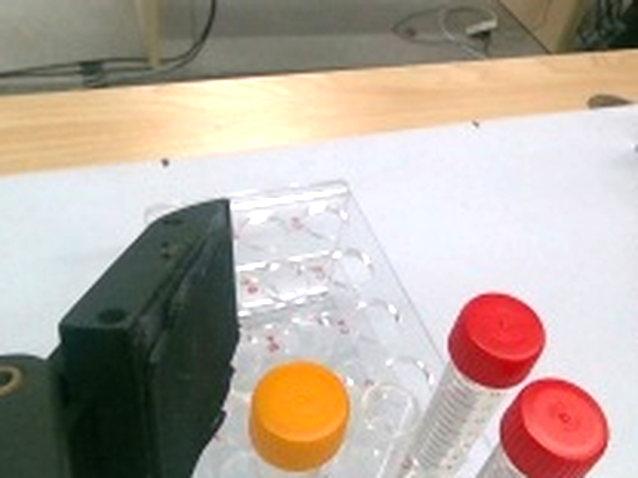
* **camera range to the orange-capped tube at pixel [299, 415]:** 13.7 cm
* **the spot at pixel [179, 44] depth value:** 172.3 cm
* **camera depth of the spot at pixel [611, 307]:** 33.2 cm
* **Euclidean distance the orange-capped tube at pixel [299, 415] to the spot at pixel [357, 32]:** 187.4 cm
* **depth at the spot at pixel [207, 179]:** 36.6 cm
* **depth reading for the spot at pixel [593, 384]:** 29.8 cm
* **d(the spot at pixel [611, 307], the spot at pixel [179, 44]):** 157.1 cm
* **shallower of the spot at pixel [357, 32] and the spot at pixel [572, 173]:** The spot at pixel [572, 173]
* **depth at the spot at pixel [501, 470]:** 14.7 cm
